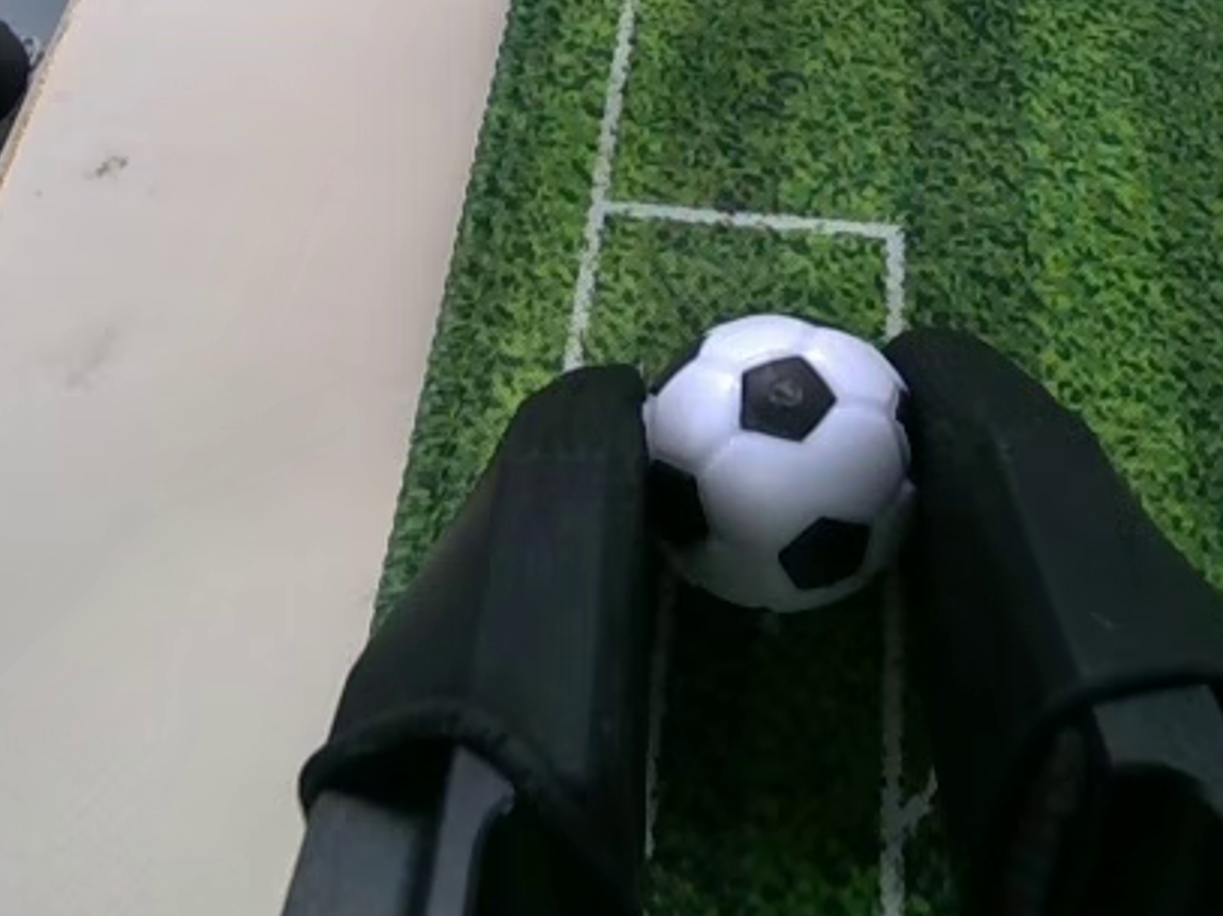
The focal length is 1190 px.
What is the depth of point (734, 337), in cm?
8.6
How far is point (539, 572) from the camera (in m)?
0.07
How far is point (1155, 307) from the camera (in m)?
0.11
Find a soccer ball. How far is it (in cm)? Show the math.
Location: (782, 458)
Endpoints: (769, 313), (787, 610)
Apparent span = √((787 - 769)² + (610 - 313)²) = 298 px
Actual span ≈ 2.1 cm
Depth = focal length · actual span / apparent span = 1190 · 2.1 / 298 = 8.4 cm
